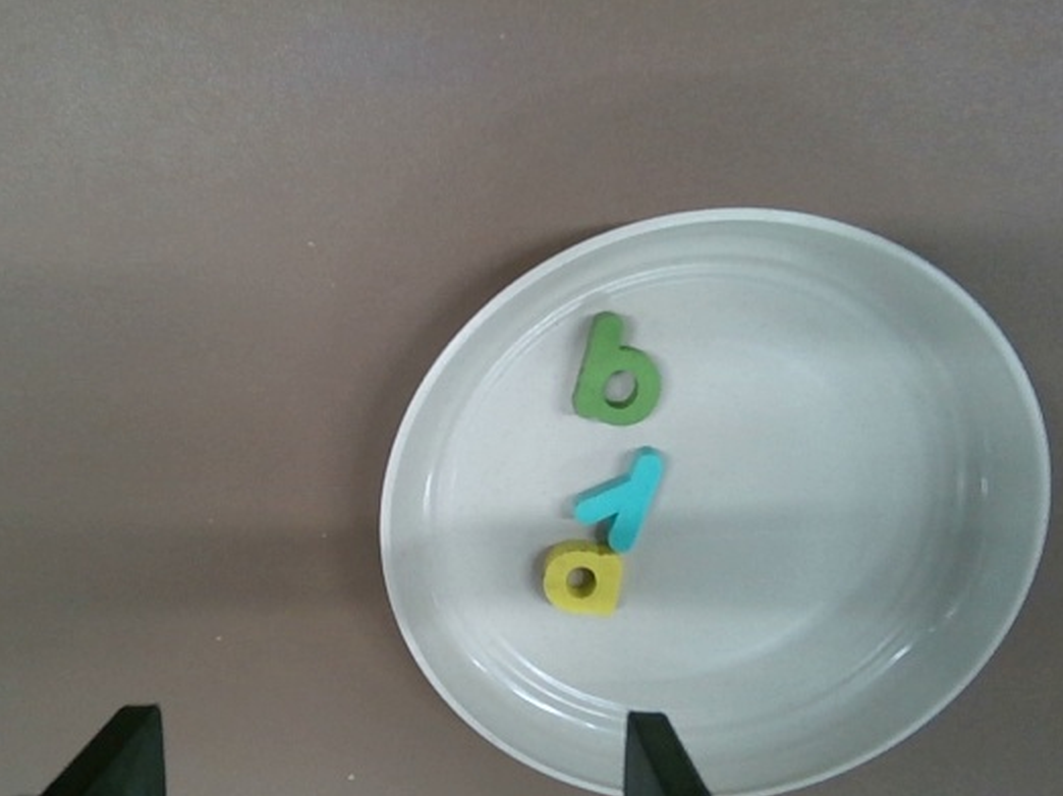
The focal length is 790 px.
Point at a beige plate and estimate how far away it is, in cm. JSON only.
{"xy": [430, 564], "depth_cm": 26.0}
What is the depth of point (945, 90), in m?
0.217
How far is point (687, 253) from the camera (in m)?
0.221
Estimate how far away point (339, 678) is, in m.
0.295
